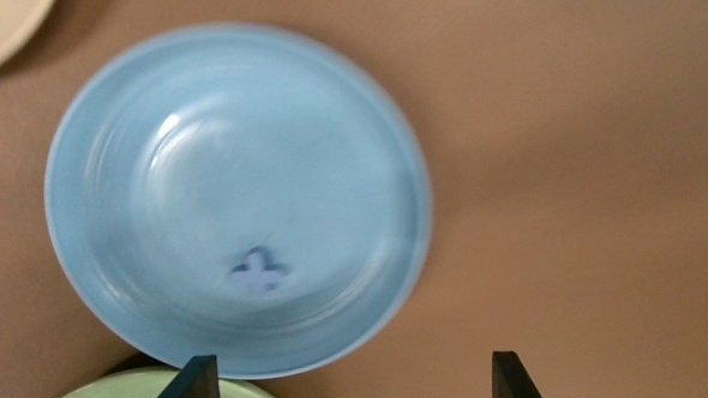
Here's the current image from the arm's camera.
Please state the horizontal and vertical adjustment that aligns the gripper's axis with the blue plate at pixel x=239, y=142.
left: 6.9cm, then up: 7.6cm
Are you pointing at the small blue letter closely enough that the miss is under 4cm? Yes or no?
no
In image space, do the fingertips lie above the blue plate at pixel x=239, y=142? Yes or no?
no
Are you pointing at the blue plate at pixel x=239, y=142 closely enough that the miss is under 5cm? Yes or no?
no
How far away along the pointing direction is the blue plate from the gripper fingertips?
about 10.1cm
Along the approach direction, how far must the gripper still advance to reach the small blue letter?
about 11.1cm
